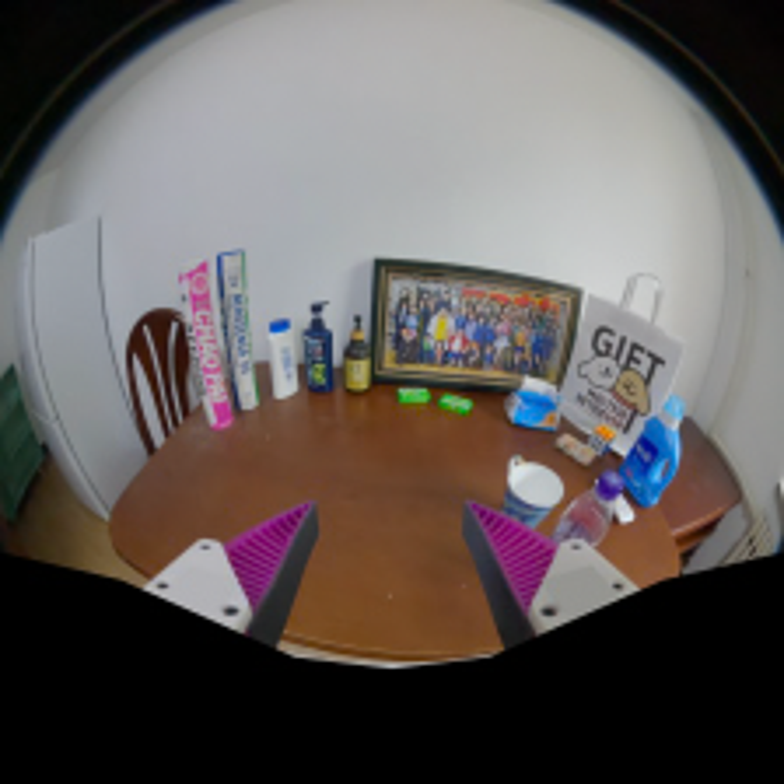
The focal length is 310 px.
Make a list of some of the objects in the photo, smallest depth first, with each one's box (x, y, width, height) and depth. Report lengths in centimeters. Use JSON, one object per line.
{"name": "clear plastic bottle", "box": [553, 469, 70, 77], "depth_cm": 26.4}
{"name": "white mug", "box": [504, 455, 60, 73], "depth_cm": 40.7}
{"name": "white gift bag", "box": [560, 273, 122, 182], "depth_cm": 58.2}
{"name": "blue tissue pack", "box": [504, 378, 56, 52], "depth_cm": 69.9}
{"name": "white bottle", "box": [270, 318, 28, 81], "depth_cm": 70.7}
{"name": "dark blue pump bottle", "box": [304, 301, 28, 91], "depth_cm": 73.0}
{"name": "brown pump bottle", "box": [343, 315, 28, 77], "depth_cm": 76.2}
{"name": "small green box", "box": [438, 396, 34, 20], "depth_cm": 76.4}
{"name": "framed group photo", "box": [371, 259, 210, 129], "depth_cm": 81.0}
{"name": "wooden chair", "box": [126, 308, 63, 147], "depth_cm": 82.0}

